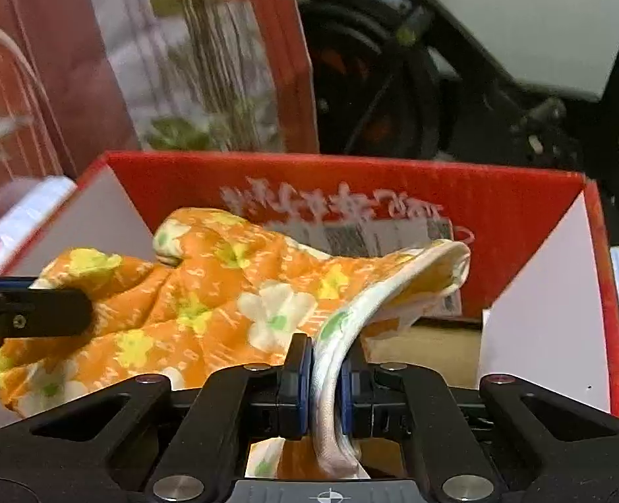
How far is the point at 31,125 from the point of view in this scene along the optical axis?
0.563m

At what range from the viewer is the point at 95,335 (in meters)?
0.179

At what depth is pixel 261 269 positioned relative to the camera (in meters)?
0.193

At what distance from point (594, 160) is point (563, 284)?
2.341 feet

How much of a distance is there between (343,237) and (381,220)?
1.09 inches

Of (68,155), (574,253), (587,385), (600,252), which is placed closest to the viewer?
(587,385)

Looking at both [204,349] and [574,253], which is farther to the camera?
[574,253]

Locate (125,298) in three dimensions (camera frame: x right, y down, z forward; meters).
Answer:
(-0.073, 0.019, 0.186)

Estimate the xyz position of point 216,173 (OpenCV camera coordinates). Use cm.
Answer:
(-5.6, -4.7, 29.2)

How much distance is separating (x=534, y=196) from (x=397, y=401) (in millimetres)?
183

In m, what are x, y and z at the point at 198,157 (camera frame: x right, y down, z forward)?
(-0.068, -0.057, 0.291)

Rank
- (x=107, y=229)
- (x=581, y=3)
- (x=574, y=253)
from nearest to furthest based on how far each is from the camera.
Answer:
(x=574, y=253)
(x=107, y=229)
(x=581, y=3)

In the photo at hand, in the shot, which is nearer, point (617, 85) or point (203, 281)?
point (203, 281)

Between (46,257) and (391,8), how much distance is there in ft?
2.597

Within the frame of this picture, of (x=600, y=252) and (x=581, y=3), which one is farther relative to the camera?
(x=581, y=3)

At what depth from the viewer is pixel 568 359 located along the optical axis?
18.2 centimetres

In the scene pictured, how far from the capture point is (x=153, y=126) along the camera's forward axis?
72.5 centimetres

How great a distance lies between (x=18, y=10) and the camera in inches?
19.07

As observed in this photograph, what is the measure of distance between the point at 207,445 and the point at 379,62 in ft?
3.102

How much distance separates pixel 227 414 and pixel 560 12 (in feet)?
3.643

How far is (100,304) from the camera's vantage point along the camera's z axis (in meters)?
0.183

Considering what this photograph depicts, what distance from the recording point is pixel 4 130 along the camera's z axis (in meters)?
0.533

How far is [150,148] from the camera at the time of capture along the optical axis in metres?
0.733
